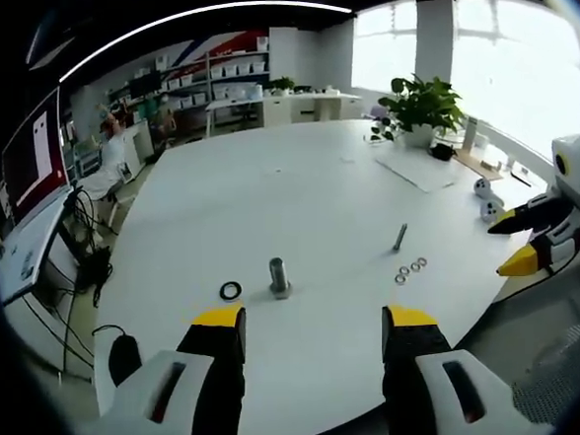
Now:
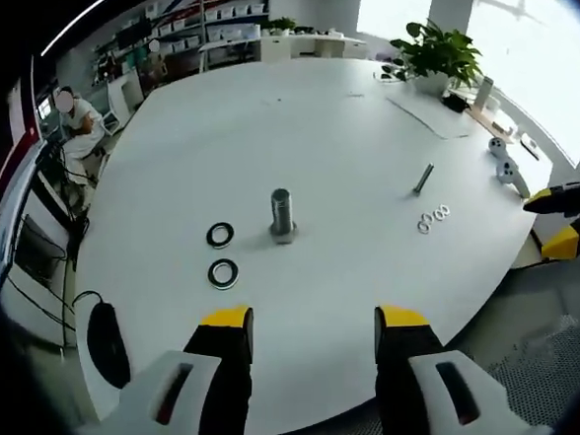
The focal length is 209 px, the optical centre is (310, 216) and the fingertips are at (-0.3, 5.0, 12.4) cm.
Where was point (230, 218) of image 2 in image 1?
[238, 278]
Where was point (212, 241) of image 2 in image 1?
[224, 295]
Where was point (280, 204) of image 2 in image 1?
[276, 269]
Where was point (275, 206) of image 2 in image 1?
[273, 270]
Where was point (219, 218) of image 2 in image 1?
[228, 278]
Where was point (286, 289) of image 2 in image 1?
[283, 334]
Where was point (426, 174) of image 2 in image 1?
[402, 232]
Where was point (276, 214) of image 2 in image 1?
[274, 276]
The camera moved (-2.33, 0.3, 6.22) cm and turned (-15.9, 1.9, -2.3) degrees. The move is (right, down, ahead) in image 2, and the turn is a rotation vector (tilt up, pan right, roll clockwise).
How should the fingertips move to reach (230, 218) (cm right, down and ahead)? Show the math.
In image 1: (238, 278)
Lens distortion: small
Corrected for the turn = (238, 278) rotated by (15.9, -1.9, 2.3) degrees = (232, 216)
Shift in x = 232 - 230 = 2 px, too small to triangulate
Estimated depth: about 25.0 cm
Right of the camera: about -10.1 cm
Down from the camera: about 0.2 cm
Offset = (right, down, depth) - fingertips = (-10.1, 0.2, 25.0) - (-0.3, 5.0, 12.4) = (-9.8, -4.8, 12.6) cm
Between the fingers? no
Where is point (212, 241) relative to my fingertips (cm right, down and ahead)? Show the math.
In image 1: (224, 295)
Lens distortion: too large to triangulate
Estimated depth: about 22.9 cm
Right of the camera: about -11.7 cm
Down from the camera: about 2.9 cm
Offset = (right, down, depth) - fingertips = (-11.7, 2.9, 22.9) - (-0.3, 5.0, 12.4) = (-11.4, -2.1, 10.5) cm
Between the fingers? no
